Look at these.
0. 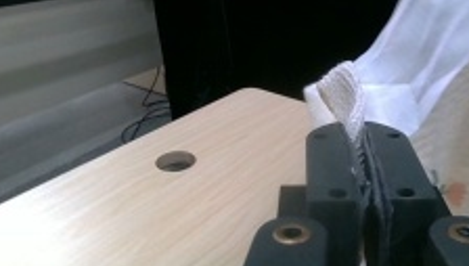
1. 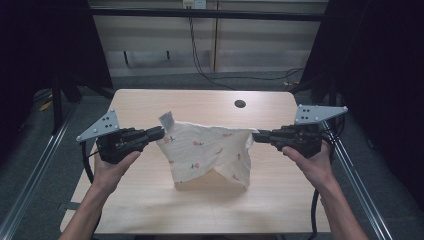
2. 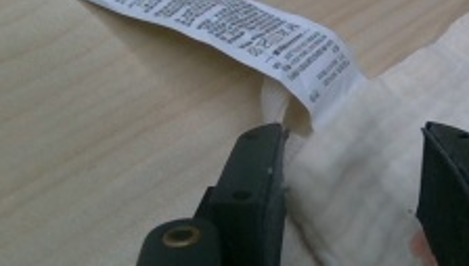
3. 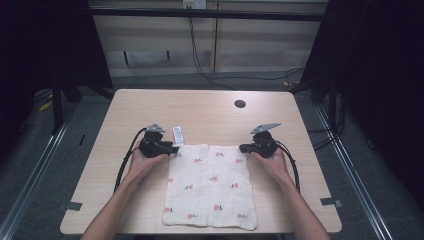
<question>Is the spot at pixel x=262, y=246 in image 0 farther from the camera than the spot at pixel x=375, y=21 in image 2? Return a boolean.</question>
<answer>false</answer>
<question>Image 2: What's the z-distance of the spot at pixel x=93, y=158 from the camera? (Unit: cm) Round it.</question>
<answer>12 cm</answer>
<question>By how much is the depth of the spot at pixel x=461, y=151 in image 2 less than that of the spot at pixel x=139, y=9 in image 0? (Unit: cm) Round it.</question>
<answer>178 cm</answer>
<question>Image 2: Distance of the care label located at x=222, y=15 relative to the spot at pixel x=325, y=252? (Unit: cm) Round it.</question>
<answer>8 cm</answer>
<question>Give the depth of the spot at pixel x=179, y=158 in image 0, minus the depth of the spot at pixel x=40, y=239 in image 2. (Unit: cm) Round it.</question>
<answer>49 cm</answer>
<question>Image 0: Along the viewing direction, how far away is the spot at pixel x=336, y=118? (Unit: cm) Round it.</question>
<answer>11 cm</answer>
